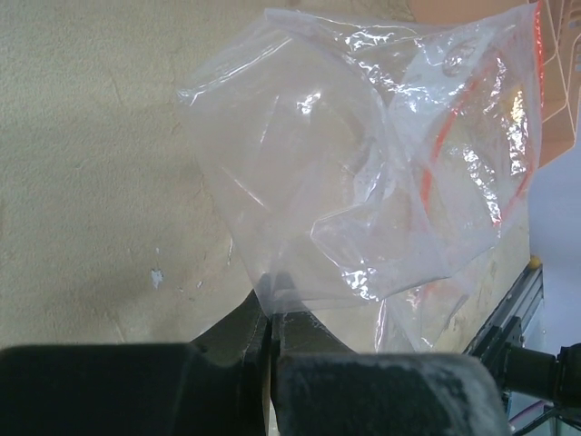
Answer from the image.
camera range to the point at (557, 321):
714 millimetres
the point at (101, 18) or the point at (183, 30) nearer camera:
the point at (101, 18)
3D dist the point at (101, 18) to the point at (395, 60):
156 millimetres
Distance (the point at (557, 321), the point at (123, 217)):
856 millimetres
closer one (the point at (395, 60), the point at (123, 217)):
the point at (123, 217)
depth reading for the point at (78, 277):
139 millimetres
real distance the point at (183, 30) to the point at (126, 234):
101 millimetres
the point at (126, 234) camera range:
152 millimetres
